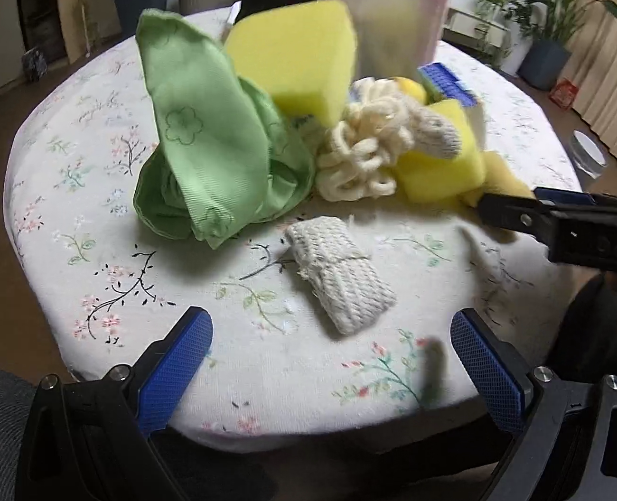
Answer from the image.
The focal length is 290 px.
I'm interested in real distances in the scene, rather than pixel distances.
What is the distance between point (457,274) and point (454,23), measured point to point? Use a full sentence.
The Euclidean distance from point (457,274) to point (454,23) measures 2.275 metres.
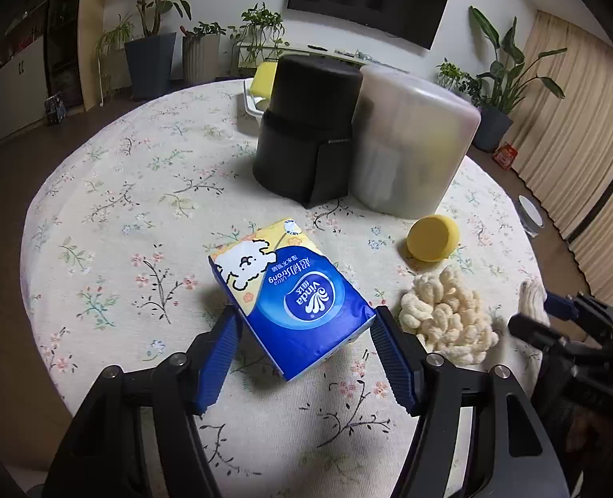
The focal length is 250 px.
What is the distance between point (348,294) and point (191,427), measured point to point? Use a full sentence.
The Euclidean distance from point (348,294) to point (191,427) measures 0.083 metres.
